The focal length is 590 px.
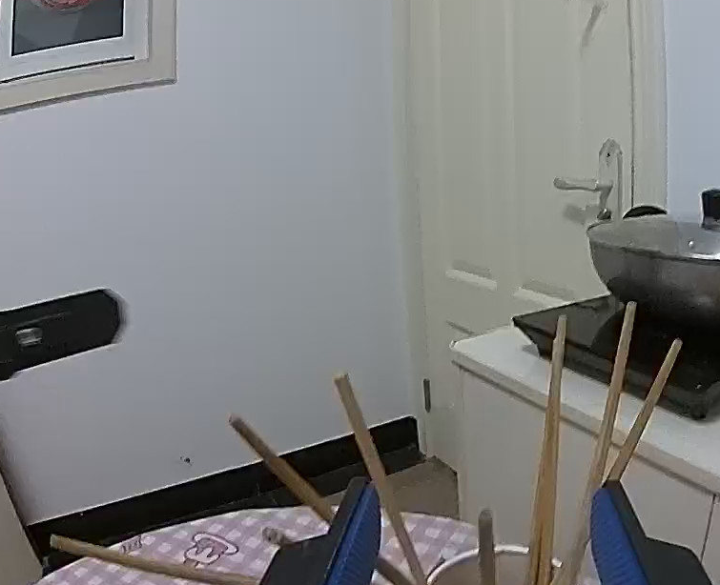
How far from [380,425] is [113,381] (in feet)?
2.950

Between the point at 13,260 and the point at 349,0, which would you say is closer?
the point at 13,260

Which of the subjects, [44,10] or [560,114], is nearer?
[560,114]

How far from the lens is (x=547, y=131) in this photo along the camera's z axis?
3.949ft

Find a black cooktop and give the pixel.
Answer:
(686, 366)

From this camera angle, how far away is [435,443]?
75.49 inches

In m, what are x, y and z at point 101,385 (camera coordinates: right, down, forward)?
(-0.765, 0.248, 1.593)

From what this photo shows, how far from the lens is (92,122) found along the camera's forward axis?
1.473m

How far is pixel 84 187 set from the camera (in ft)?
4.896

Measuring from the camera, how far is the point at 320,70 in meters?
1.679

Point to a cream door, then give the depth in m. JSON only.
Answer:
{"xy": [524, 109], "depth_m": 1.259}

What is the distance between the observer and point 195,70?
5.083ft

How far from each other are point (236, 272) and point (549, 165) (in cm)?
93.3

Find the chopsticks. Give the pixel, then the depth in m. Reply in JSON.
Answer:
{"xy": [547, 480], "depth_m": 0.283}

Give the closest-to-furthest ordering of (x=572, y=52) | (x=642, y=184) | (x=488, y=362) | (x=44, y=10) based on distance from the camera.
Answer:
1. (x=488, y=362)
2. (x=642, y=184)
3. (x=572, y=52)
4. (x=44, y=10)

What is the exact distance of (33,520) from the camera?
1549 millimetres

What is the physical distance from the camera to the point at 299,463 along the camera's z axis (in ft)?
6.113

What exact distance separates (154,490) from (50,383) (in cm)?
46.7

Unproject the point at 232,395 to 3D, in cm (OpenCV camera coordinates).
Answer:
(-39.6, 30.5, 175.8)

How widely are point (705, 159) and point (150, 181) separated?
1.360 metres

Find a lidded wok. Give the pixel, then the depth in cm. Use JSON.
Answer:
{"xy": [714, 275], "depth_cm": 49.9}
